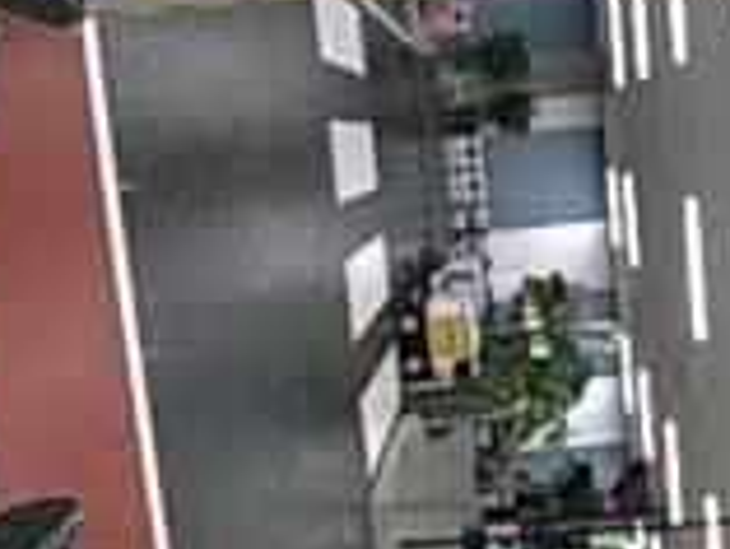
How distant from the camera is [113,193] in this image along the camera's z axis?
307.0 cm

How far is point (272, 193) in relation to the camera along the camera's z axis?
16.248 feet

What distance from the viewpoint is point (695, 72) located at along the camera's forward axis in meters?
7.804

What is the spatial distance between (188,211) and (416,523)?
462.0 cm

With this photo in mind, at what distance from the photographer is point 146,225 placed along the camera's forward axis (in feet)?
10.843

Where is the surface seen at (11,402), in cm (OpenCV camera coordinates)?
(-78.3, 28.7, 236.2)

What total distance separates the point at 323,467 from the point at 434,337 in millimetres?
3514

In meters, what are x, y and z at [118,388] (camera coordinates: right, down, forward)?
(-0.689, 0.324, 2.966)

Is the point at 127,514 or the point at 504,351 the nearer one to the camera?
the point at 127,514

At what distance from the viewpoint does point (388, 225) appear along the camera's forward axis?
8796 millimetres

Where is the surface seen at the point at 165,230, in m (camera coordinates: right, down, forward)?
(-0.654, -0.149, 3.461)

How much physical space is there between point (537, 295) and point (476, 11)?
402.5cm

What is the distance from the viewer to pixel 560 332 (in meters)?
9.591

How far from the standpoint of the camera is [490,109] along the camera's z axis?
1233.9cm

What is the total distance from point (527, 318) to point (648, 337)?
4.962 ft

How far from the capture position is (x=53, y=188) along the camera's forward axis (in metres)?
2.668

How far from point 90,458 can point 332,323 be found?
3.383 meters

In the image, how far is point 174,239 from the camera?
11.677ft

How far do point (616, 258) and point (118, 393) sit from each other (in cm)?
990.4
